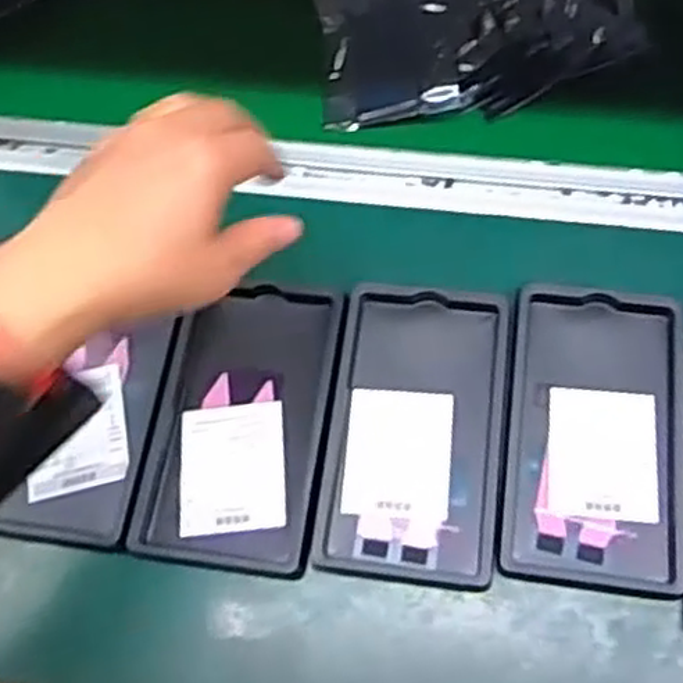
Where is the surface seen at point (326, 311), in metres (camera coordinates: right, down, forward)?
(-0.008, -0.018, 0.526)

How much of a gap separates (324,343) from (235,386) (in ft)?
0.19

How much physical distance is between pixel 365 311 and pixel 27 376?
0.23 metres

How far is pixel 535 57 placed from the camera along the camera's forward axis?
0.57 metres

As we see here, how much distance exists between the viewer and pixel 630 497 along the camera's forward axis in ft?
1.60

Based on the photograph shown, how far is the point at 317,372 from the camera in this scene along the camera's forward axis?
1.705ft

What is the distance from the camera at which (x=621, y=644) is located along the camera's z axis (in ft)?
1.53

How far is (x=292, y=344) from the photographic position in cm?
53.0

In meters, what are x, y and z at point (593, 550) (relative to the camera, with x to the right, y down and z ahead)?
(0.130, 0.105, 0.481)

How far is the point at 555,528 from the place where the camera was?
0.49 m

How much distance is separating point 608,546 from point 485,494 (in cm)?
6.7

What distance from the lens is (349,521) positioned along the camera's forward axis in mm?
498

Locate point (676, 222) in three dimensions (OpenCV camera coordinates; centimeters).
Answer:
(20.9, -7.4, 55.9)

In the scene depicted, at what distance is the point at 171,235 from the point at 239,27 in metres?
0.65

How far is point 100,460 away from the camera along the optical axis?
521 mm

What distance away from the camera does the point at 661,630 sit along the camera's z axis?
0.47m

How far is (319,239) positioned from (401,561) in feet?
0.68

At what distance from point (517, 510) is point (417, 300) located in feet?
0.41
